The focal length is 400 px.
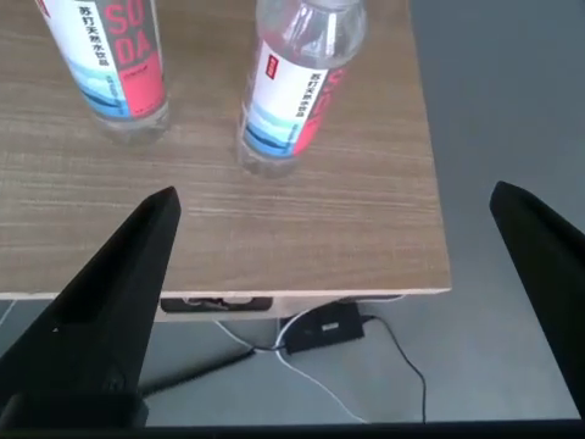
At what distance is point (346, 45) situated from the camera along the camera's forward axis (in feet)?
0.64

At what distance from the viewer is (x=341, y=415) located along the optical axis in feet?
3.26

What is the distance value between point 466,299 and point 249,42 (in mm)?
1048

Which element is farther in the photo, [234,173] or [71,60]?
[234,173]

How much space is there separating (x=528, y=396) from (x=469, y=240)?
478mm

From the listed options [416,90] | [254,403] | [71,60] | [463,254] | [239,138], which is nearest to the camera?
[71,60]

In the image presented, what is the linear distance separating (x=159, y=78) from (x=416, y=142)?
0.24 meters

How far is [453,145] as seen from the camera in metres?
1.29

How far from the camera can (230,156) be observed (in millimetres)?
339

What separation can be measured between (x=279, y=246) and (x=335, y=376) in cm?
78.8

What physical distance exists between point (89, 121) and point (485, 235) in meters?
1.20

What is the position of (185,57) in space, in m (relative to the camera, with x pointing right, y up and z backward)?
(-0.095, 0.145, -0.357)

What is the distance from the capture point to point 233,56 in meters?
0.37

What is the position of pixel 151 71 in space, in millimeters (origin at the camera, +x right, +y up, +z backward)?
(-87, 92, -246)

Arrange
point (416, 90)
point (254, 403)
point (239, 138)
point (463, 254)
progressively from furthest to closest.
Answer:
point (463, 254) > point (254, 403) > point (416, 90) > point (239, 138)

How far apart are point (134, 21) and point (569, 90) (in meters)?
1.75

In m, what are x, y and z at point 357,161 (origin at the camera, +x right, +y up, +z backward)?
(0.060, 0.053, -0.363)

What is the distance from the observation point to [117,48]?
0.21m

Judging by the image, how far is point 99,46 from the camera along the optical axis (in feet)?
0.68

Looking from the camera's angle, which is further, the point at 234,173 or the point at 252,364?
the point at 252,364

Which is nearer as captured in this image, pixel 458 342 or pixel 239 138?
pixel 239 138

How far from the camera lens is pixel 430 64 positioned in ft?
4.44

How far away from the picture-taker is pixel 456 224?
122.0 cm
